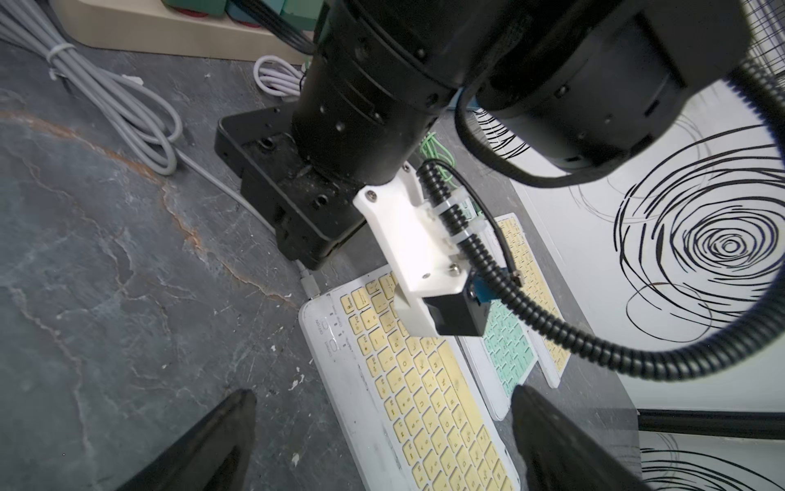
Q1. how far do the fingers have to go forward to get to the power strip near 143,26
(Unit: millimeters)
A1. 159

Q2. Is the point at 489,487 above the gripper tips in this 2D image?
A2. no

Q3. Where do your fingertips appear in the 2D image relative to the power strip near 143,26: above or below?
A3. below

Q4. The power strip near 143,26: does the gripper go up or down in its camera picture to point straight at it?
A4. up

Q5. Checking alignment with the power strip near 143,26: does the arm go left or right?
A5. left

